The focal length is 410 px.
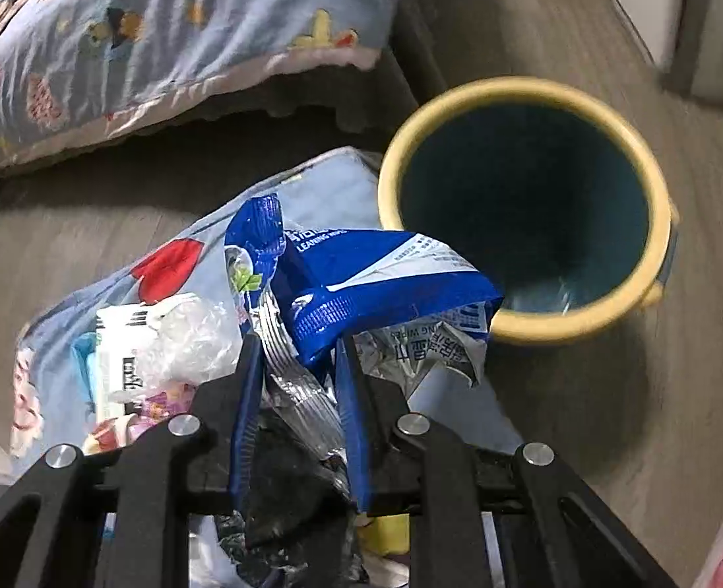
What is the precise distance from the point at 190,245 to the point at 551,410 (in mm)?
475

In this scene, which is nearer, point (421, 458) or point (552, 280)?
point (421, 458)

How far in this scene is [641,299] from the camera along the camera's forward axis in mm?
244

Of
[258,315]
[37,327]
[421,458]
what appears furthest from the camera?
[37,327]

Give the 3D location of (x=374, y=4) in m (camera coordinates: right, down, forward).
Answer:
(0.022, -0.266, 0.309)

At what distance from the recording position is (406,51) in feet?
1.552

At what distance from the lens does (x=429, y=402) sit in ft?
0.923

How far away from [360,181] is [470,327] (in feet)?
0.822

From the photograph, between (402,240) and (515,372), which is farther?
(515,372)

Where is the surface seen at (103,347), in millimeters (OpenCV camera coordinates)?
(-241, 57, 327)

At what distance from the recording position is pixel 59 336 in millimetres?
388

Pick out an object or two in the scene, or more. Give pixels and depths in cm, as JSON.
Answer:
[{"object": "wrapper", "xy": [357, 282], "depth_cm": 14.1}]

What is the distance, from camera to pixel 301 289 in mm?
135

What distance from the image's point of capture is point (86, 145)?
2.305 ft

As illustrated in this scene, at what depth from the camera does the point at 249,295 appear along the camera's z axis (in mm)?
129

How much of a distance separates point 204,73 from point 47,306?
0.722m

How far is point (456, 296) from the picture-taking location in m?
0.153

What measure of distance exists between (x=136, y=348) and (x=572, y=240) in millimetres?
504
